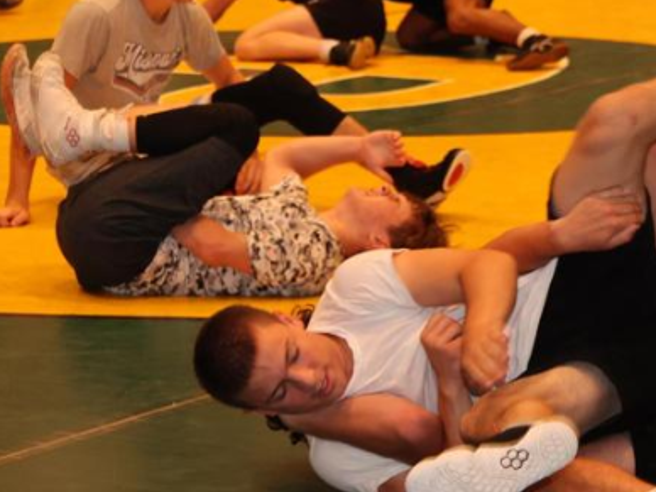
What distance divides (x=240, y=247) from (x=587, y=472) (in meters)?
1.88

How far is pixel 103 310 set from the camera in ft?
18.8

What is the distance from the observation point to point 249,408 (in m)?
4.01

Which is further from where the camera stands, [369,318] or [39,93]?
[39,93]

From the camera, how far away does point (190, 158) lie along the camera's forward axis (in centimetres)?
568

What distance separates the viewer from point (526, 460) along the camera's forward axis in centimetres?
367

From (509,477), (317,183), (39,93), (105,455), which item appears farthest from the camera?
(317,183)

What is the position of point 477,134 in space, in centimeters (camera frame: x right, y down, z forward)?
(52, -39, 798)

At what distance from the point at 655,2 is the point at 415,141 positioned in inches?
150

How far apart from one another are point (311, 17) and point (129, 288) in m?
4.08

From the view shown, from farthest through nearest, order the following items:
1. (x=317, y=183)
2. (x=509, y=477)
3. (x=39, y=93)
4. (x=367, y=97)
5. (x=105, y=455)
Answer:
(x=367, y=97)
(x=317, y=183)
(x=39, y=93)
(x=105, y=455)
(x=509, y=477)

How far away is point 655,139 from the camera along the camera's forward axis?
4.13 meters

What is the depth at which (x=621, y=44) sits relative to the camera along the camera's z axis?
994cm

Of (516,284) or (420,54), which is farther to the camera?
(420,54)

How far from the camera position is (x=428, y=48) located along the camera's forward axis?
10.1 m

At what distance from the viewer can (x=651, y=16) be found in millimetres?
10815

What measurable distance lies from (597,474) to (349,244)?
1.93 metres

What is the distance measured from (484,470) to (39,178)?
395 cm

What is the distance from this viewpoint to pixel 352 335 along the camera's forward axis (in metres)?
4.15

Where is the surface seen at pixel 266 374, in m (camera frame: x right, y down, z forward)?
(-0.11, 0.22, 3.93)

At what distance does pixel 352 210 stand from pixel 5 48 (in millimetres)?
4619

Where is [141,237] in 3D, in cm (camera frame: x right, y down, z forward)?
(-47, -2, 571)
